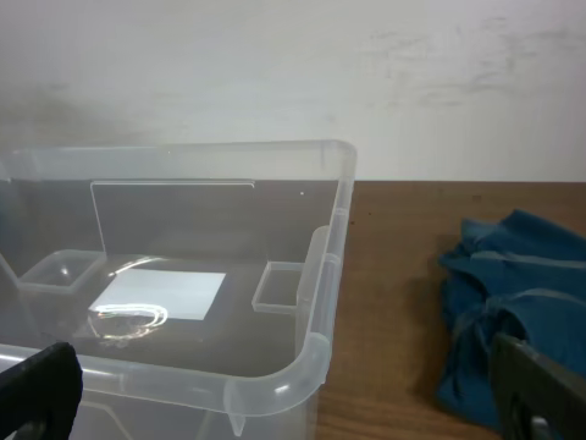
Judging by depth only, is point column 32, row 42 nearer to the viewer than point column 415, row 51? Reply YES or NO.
NO

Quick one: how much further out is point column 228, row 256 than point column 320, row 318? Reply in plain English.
by 27.3 cm

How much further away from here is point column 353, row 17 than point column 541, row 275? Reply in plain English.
21.6 cm.

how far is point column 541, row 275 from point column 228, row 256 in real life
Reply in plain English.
The distance is about 29.0 cm.

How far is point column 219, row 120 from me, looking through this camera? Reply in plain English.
It's 62.4 cm away.

